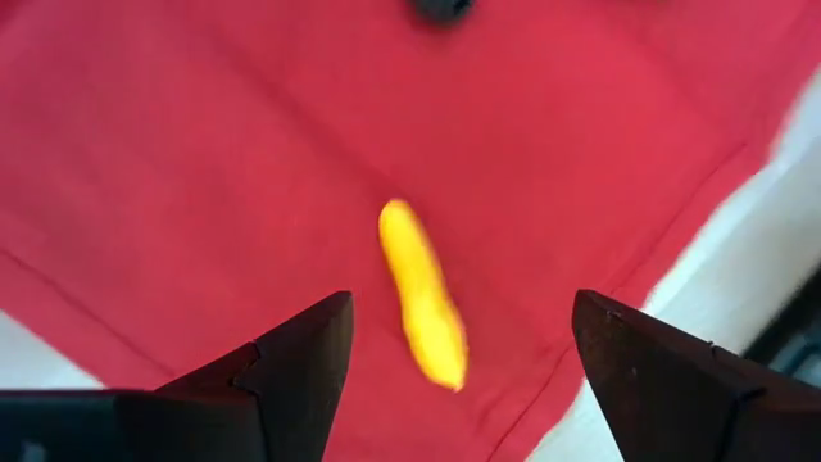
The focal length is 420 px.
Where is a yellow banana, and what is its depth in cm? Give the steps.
Position in the image: (431, 322)
Edges: (391, 200), (454, 389)
Span in pixels = sqrt((454 - 391)^2 + (389 - 200)^2) = 199 px
True span: about 6.7 cm
Distance = focal length * true span / span in pixels = 420 * 6.7 / 199 = 14.1 cm
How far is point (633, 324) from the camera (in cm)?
8.0
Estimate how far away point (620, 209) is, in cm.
15.9
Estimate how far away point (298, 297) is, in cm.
13.7
